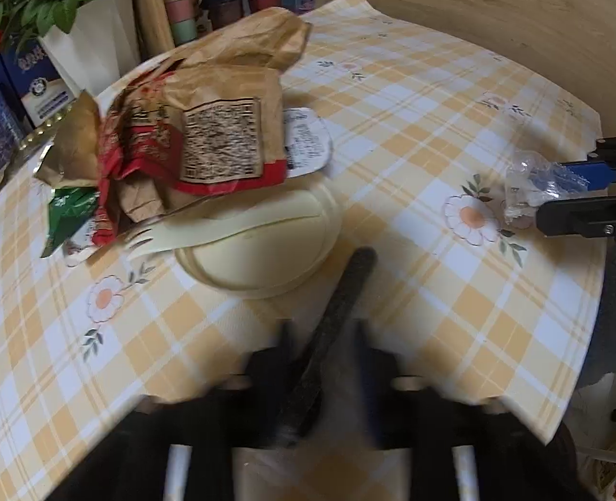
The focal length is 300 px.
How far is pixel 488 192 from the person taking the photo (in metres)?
0.17

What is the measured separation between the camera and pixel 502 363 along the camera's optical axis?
11.4 cm

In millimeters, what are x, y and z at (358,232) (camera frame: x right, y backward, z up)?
(27, -160, 10)

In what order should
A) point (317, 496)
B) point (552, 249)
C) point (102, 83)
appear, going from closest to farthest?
point (317, 496), point (552, 249), point (102, 83)

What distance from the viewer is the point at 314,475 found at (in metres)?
0.10

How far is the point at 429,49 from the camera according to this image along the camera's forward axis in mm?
345

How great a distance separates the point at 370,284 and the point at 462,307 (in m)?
0.05

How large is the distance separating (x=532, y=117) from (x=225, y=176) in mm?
338

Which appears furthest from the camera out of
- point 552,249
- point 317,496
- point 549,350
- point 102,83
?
point 102,83

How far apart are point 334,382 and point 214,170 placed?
4.08 inches

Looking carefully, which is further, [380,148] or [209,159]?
[380,148]

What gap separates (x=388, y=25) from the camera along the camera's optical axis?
0.43 metres

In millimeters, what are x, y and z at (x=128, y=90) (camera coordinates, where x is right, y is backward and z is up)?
(-98, -121, 86)

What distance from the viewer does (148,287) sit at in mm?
147

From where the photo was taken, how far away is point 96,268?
15.6 cm

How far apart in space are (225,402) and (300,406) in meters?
0.04

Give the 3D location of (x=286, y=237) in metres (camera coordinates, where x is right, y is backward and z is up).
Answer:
(-0.012, -0.159, 0.007)

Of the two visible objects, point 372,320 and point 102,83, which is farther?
point 102,83

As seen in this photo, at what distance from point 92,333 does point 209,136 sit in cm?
12.7

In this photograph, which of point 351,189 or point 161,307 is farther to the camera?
point 351,189

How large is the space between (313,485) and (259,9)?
26.65 inches

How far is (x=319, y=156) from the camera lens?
14.3 centimetres

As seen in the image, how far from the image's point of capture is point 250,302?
141 millimetres
